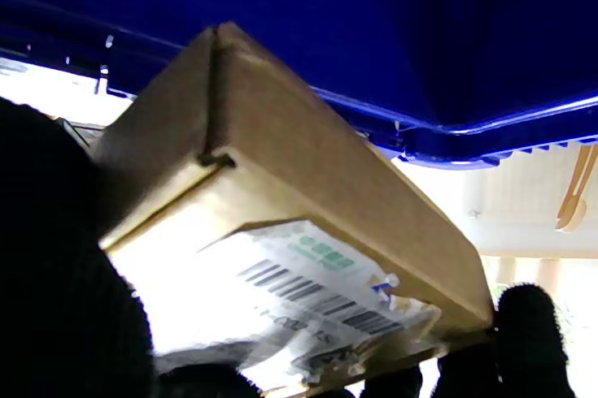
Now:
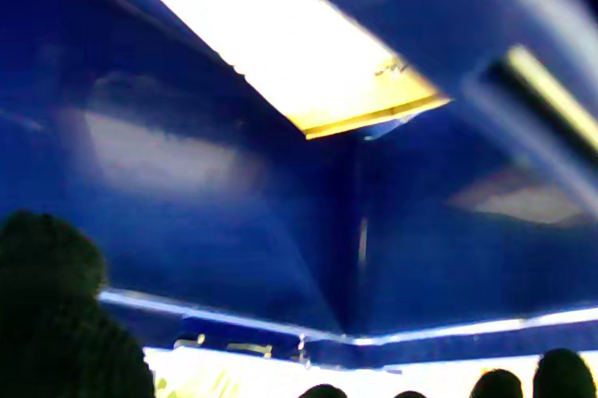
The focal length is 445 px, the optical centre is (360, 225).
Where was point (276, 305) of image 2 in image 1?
[374, 88]
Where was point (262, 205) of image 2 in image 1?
out of view
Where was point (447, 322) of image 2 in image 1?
[556, 97]
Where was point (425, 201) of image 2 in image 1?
out of view
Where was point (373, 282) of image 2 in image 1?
[473, 66]
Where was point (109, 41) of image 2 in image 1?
out of view
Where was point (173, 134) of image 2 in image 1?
out of view
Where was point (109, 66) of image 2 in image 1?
out of view
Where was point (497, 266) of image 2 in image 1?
out of view
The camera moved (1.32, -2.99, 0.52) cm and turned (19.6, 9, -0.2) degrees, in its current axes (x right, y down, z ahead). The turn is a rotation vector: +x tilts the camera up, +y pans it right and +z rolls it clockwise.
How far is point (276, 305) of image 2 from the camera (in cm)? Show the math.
Same point in image 1: (374, 88)
Lens distortion: small
With the camera's turn undone = (374, 88) rotated by (-19.6, -9, 0.2) degrees = (304, 244)
Disparity in y = 244 - 305 = -61 px
Pixels from centre = 244 - 225 = 19 px
Depth = (focal length × move down - pixels from centre × move ahead) / disparity = (445 × (-2.99) - 19 × 0.52) / (-61) = (-1330.55 - 9.88) / (-61) = -1340.43 / (-61) = 22.0 cm
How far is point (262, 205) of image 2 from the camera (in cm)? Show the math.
Same point in image 1: out of view, so can't triangulate
Depth by eye ≈ 22.7 cm
